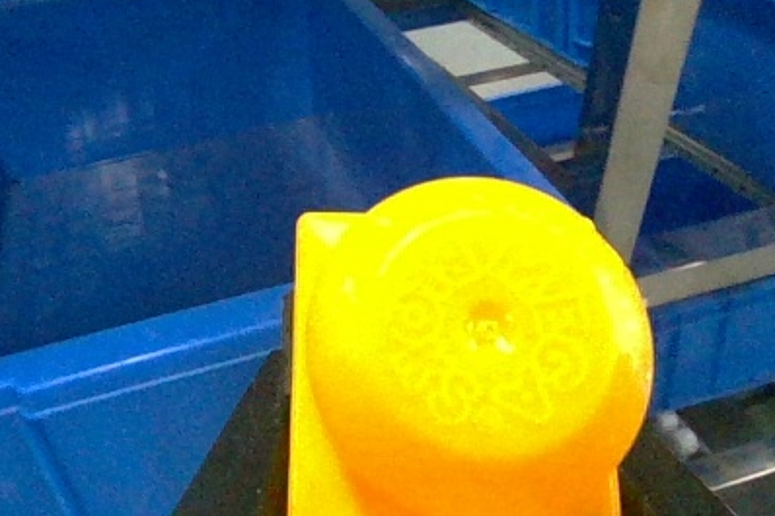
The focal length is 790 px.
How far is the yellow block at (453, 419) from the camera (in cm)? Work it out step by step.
True size ≈ 3.0 cm
Edges: (291, 413), (642, 426)
Apparent size = √((642 − 291)² + (426 − 413)²) = 351 px
Depth = focal length × true size / apparent size = 790 × 3.0 / 351 = 6.8 cm
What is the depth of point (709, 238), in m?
0.599
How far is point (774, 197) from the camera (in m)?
0.634
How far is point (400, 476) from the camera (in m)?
0.068
